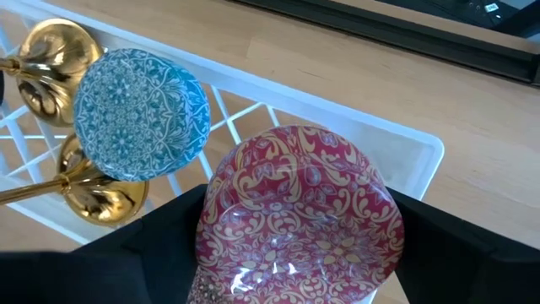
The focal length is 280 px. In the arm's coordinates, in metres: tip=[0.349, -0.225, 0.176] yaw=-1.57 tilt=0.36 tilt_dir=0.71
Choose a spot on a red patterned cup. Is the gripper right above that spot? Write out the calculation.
Red patterned cup: at (299, 220)
Going straight down, the gripper lands at: (295, 198)
Gap right in the image ≈ 0.005 m
Gap up in the image ≈ 0.000 m
Image right, in the arm's axes = (cos(yaw), sin(yaw)) = (cos(-1.57), sin(-1.57)) = (0.001, -1.000)
Image up, in the arm's axes = (-sin(yaw), cos(yaw)) = (1.000, 0.001)
Move = gap right · image right + gap up · image up = 0.005 · (0.001, -1.000) + 0.000 · (1.000, 0.001) = (0.000, -0.005) m
Target = tip + move = (0.349, -0.225) + (0.000, -0.005) = (0.349, -0.230) m
Length of the move = √(0.000² + (-0.005)²) = 0.005 m
Lined up (within 0.02 m)? 0.005 < 0.02, so yes
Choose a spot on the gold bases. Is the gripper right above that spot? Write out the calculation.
Gold bases: at (94, 198)
Going straight down, the gripper lands at: (295, 198)
Gap right in the image ≈ -0.125 m
Gap up in the image ≈ -0.015 m
Image right, in the arm's axes = (cos(yaw), sin(yaw)) = (cos(-1.57), sin(-1.57)) = (0.001, -1.000)
Image up, in the arm's axes = (-sin(yaw), cos(yaw)) = (1.000, 0.001)
Move = gap right · image right + gap up · image up = -0.125 · (0.001, -1.000) + (-0.015) · (1.000, 0.001) = (-0.015, 0.125) m
Target = tip + move = (0.349, -0.225) + (-0.015, 0.125) = (0.334, -0.100) m
Length of the move = √((-0.015)² + 0.125²) = 0.126 m
Lined up (within 0.02 m)? 0.126 ≥ 0.02, so no
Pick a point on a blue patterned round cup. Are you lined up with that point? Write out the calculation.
Blue patterned round cup: at (139, 114)
Going straight down, the gripper lands at: (295, 198)
Gap right in the image ≈ -0.071 m
Gap up in the image ≈ 0.034 m
Image right, in the arm's axes = (cos(yaw), sin(yaw)) = (cos(-1.57), sin(-1.57)) = (0.001, -1.000)
Image up, in the arm's axes = (-sin(yaw), cos(yaw)) = (1.000, 0.001)
Move = gap right · image right + gap up · image up = -0.071 · (0.001, -1.000) + 0.034 · (1.000, 0.001) = (0.034, 0.071) m
Target = tip + move = (0.349, -0.225) + (0.034, 0.071) = (0.383, -0.154) m
Length of the move = √(0.034² + 0.071²) = 0.079 m
Lined up (within 0.02 m)? 0.079 ≥ 0.02, so no
